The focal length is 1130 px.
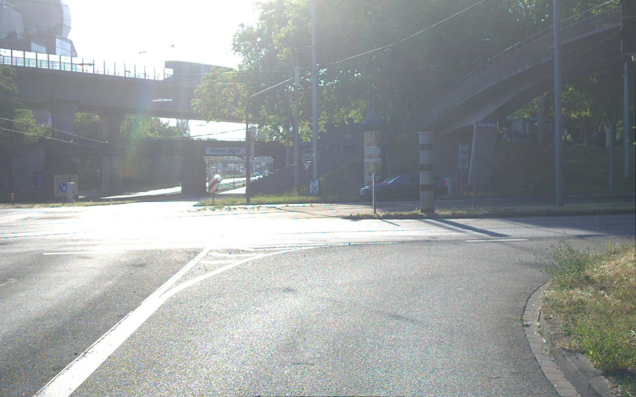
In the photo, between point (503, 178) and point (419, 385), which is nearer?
point (419, 385)

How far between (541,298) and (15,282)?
279 inches

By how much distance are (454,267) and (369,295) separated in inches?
167

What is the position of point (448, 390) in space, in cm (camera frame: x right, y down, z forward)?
(93, 136, 795)

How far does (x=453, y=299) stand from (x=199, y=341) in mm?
4402

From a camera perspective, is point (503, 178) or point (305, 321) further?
point (503, 178)

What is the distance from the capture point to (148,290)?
14418 millimetres

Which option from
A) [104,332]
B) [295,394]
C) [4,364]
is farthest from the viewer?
[104,332]

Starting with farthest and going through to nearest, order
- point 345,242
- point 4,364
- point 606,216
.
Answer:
point 606,216 > point 345,242 > point 4,364

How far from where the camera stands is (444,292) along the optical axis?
14325 mm

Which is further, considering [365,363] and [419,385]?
[365,363]

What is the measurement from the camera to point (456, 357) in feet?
30.7

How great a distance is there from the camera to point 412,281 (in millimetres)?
15567

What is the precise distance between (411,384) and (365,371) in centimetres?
71

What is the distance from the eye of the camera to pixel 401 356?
9502 mm

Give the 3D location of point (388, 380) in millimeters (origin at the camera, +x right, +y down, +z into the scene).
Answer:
(536, 1372, 8428)

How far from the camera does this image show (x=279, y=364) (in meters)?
8.98

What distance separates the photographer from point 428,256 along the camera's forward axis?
65.5ft

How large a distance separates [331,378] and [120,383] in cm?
153

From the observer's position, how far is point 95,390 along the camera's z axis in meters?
7.95

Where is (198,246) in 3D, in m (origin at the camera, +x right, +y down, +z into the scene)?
(-2.29, 1.01, 22.15)

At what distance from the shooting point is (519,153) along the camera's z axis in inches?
3068

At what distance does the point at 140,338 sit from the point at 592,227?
20.5m
